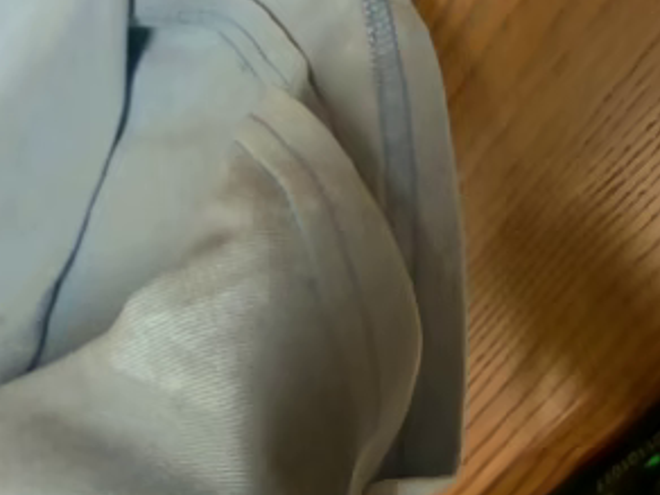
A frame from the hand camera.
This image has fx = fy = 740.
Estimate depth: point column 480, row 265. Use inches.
Its depth is about 10.4 in.
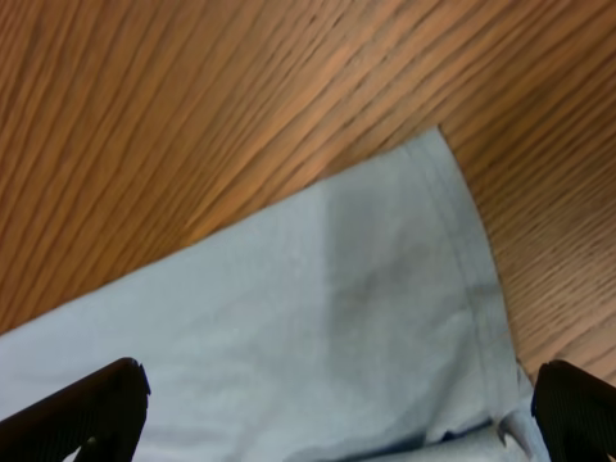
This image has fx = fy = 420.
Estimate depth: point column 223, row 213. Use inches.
Its depth is about 8.5 in.
